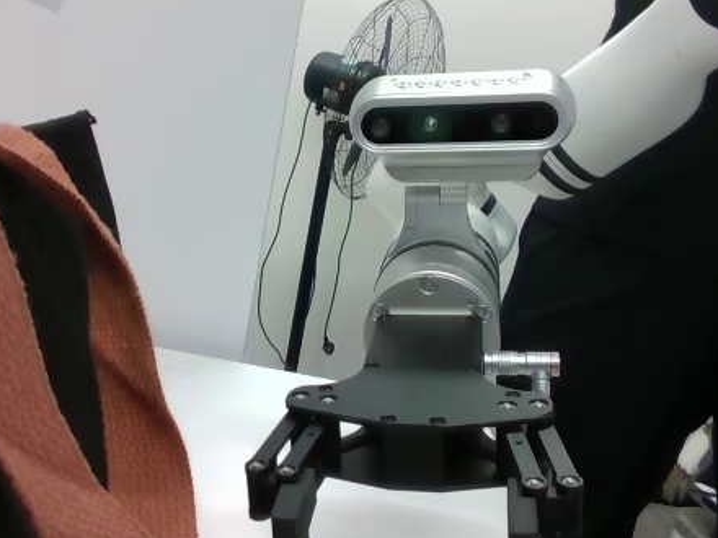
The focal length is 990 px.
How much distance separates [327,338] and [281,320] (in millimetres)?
192

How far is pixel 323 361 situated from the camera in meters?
3.032

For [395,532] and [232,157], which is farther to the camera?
[232,157]

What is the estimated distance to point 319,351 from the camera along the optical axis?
3.021m

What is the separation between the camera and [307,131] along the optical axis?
278.2 centimetres

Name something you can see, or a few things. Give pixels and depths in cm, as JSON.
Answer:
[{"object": "stand", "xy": [392, 49], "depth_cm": 250.1}]

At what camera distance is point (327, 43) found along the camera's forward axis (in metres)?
2.482

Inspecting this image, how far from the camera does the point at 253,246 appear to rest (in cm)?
80.9

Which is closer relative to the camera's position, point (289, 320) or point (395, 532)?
point (395, 532)

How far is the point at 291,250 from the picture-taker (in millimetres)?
2846

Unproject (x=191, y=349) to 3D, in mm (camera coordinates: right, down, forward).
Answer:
(-139, 68, 821)

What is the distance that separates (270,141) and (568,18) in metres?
1.955

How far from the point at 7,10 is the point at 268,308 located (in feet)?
7.003

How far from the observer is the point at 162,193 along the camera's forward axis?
796mm

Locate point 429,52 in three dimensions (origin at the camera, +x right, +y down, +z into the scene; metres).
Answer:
(0.177, -0.543, 2.503)

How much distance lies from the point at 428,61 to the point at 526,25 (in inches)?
10.26

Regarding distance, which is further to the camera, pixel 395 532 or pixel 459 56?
pixel 459 56

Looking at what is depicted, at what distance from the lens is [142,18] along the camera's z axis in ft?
2.531
